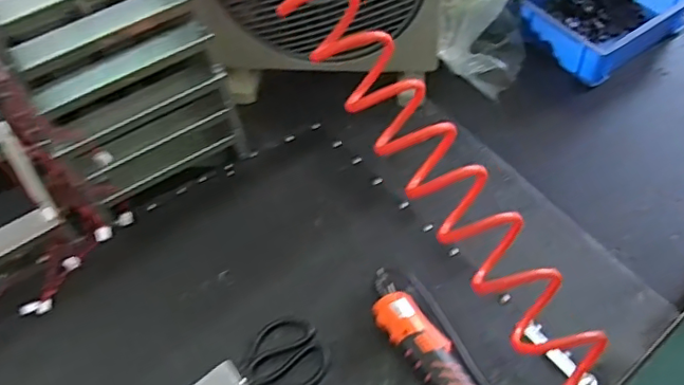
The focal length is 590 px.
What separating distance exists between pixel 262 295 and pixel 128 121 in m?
0.279

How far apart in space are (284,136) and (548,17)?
1.656 ft

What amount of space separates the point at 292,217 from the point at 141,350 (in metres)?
0.265

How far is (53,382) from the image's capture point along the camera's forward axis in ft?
2.409

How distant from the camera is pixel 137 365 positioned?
2.434 feet

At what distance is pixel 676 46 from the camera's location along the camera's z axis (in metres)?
1.029

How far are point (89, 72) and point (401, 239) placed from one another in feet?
1.423

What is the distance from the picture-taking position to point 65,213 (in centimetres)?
84.4

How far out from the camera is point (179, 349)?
752mm

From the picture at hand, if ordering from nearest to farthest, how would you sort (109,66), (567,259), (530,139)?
(109,66)
(567,259)
(530,139)

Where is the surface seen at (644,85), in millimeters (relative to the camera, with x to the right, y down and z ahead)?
(545, -194, 997)

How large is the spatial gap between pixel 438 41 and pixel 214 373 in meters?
0.623

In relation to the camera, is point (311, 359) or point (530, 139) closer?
point (311, 359)

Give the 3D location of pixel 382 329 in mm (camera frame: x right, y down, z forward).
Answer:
(53, 171, 734)

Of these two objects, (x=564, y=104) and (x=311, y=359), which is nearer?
(x=311, y=359)

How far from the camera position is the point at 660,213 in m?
0.832

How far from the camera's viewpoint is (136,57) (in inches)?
28.98

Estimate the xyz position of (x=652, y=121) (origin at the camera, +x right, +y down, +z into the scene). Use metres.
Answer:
(0.525, -0.121, 0.933)

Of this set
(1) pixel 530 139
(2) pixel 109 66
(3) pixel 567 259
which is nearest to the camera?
(2) pixel 109 66

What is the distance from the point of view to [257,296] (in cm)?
79.7

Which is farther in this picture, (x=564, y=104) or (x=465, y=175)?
(x=564, y=104)

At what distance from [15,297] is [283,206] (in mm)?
361

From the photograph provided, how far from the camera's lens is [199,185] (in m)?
0.923
